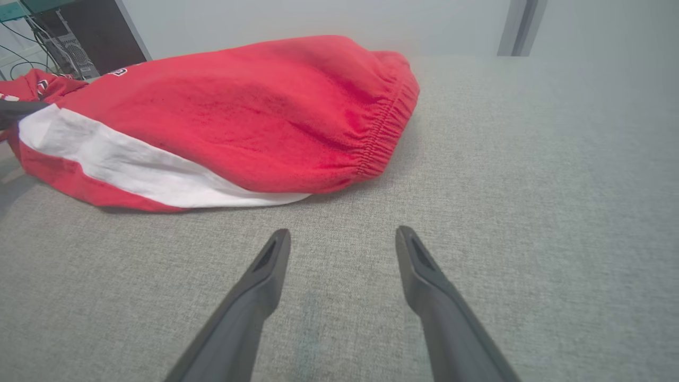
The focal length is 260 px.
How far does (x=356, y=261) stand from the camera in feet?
0.449

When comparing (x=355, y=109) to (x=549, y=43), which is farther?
(x=549, y=43)

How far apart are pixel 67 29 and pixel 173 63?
1.218 m

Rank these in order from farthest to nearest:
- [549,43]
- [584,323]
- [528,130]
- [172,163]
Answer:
[549,43], [528,130], [172,163], [584,323]

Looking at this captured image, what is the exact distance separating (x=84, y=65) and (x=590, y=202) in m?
1.469

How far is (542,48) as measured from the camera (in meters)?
0.540

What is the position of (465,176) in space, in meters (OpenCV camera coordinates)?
(0.081, -0.008, 0.167)

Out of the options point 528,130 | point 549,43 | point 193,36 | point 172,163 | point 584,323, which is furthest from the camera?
point 193,36

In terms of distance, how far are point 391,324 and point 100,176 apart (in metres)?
0.206

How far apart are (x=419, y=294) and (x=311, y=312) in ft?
0.215

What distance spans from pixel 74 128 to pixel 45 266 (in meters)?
0.094

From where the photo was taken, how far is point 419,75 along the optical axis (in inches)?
10.98

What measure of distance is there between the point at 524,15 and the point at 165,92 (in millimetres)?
660

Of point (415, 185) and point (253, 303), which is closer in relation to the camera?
point (253, 303)

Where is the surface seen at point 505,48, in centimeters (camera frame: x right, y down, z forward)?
(36.4, -30.9, 56.1)

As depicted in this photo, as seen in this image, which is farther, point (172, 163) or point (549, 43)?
point (549, 43)

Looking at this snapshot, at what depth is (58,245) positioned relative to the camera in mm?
168

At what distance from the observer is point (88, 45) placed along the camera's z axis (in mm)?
951

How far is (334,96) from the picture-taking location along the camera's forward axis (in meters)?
0.148

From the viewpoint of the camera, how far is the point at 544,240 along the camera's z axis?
135mm

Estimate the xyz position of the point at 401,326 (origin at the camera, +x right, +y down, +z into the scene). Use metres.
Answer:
(0.028, 0.061, 0.116)

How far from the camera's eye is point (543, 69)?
26.6 centimetres

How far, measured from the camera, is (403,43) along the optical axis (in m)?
0.594
